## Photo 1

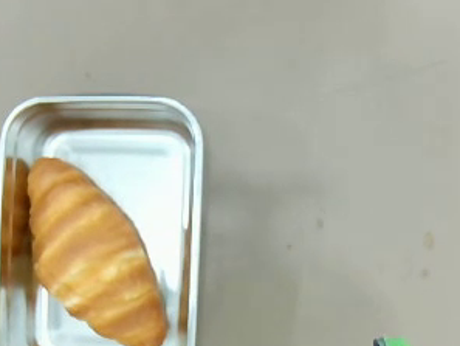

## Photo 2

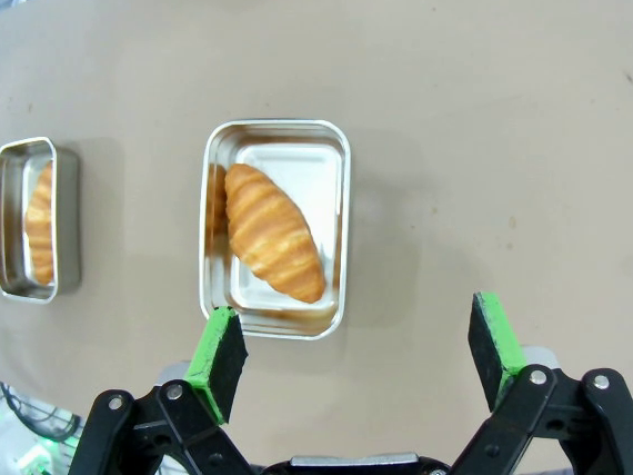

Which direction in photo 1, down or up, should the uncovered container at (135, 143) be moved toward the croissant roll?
Down
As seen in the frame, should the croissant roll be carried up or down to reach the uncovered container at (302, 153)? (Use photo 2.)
Up
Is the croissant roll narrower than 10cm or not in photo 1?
Yes
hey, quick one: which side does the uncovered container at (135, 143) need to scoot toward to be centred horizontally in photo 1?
Right
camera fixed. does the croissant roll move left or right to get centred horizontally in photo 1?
Right
